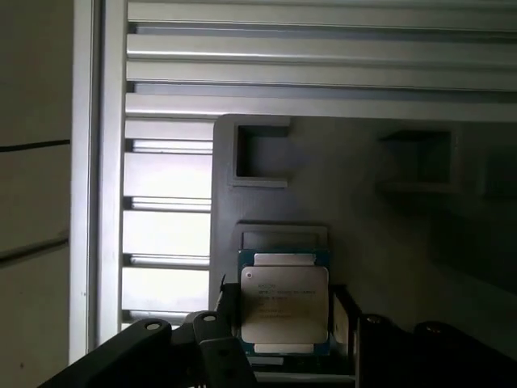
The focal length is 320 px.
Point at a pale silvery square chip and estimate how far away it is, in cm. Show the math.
Pixel: (284, 299)
Opposite edges: (241, 304), (328, 304)
Size in the image = 328 - 241 = 87 px
Actual size: about 4.2 cm
Distance from the camera = focal length * actual size / size in the image = 320 * 4.2 / 87 = 15.4 cm
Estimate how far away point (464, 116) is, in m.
0.212
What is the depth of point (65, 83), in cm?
101.8
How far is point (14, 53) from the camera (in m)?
1.018
